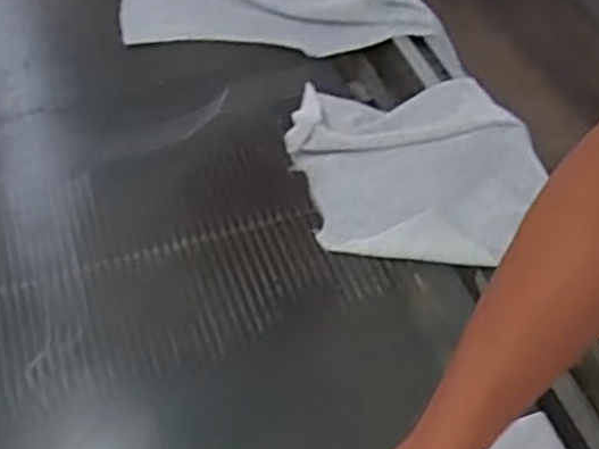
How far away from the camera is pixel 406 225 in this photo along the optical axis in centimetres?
80.0

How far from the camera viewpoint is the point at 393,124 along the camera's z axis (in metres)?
0.87

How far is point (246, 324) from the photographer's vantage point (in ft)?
2.46

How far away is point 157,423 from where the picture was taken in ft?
2.30

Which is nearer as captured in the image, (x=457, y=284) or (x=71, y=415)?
(x=71, y=415)

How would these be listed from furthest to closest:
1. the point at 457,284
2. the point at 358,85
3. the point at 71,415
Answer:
1. the point at 358,85
2. the point at 457,284
3. the point at 71,415

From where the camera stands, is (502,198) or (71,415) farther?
(502,198)

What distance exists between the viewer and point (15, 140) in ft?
2.95

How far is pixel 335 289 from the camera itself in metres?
0.76

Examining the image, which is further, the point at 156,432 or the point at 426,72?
the point at 426,72

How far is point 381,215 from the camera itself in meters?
0.81

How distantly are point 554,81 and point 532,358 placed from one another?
1.78 metres

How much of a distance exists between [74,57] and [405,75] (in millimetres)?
397

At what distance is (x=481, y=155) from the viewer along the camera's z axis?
816 mm

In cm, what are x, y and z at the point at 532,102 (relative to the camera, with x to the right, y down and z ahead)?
(59.6, -31.0, 211.7)

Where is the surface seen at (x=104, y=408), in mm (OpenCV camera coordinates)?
(-169, 159, 701)

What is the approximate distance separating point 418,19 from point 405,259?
328 millimetres

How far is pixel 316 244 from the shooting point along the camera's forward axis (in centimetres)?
79.6

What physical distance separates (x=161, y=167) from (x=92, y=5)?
0.28 meters

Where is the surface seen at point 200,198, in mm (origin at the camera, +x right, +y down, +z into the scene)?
(-104, -27, 860)

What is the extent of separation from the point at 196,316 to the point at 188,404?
8.1cm

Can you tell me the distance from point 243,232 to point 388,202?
0.477 ft

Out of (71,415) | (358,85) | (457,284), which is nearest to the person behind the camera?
(71,415)
